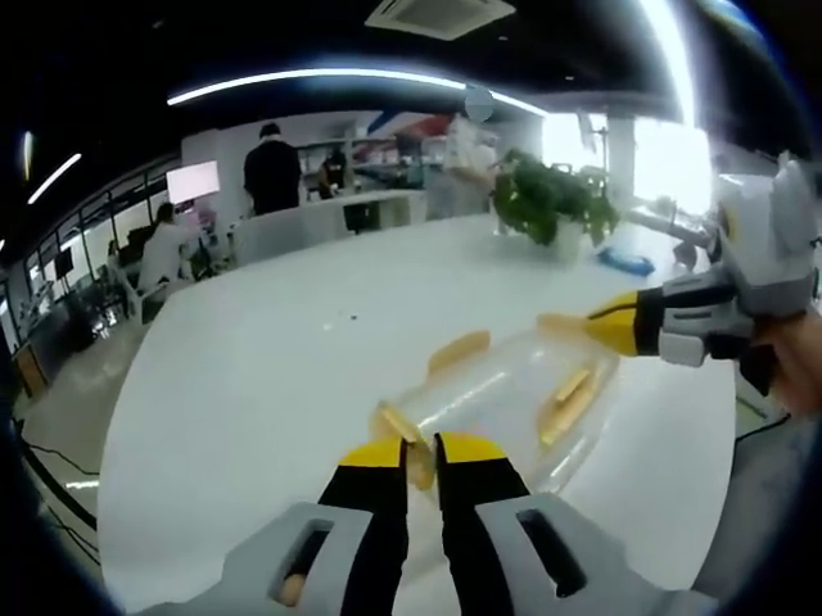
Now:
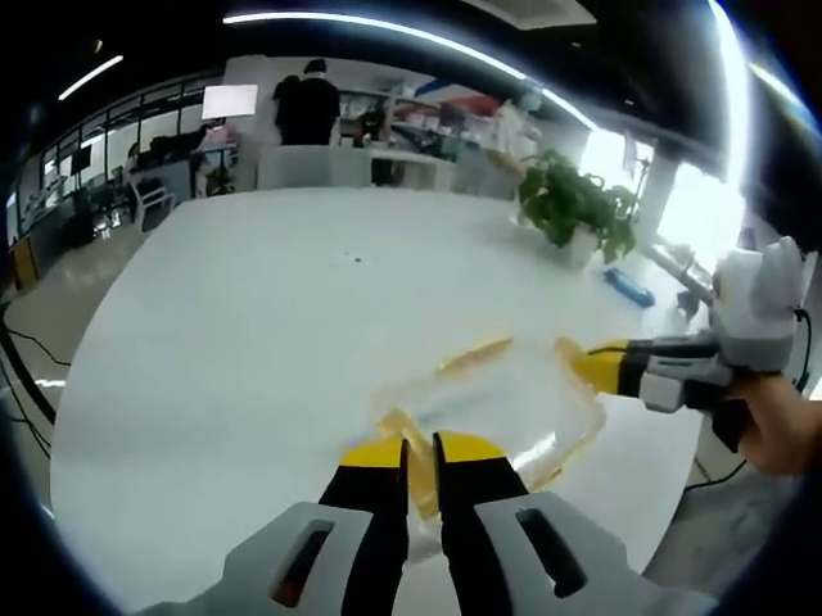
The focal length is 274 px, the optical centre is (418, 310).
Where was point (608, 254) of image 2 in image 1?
[595, 237]
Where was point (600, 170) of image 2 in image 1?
[564, 155]
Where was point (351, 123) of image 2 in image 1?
[314, 177]
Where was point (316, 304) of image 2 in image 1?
[324, 370]
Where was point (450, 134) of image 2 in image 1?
[411, 162]
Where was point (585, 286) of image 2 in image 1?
[580, 275]
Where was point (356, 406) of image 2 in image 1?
hidden
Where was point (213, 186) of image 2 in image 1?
[199, 269]
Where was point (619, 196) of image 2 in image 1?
[591, 176]
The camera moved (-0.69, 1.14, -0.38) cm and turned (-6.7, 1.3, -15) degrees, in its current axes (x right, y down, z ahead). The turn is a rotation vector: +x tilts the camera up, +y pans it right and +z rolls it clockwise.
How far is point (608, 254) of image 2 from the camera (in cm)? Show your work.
In image 1: (595, 237)
Lens distortion: too large to triangulate
Depth: about 65.5 cm
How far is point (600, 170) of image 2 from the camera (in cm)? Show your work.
In image 1: (564, 155)
Lens distortion: too large to triangulate
Depth: about 370.2 cm
